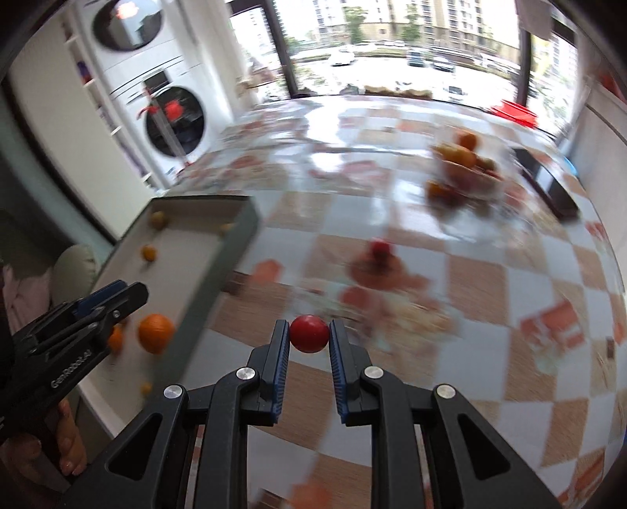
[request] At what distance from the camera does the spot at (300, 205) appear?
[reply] 27.4 cm
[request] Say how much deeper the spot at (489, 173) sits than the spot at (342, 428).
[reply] 6.1 cm
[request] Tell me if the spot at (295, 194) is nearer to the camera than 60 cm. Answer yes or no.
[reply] yes
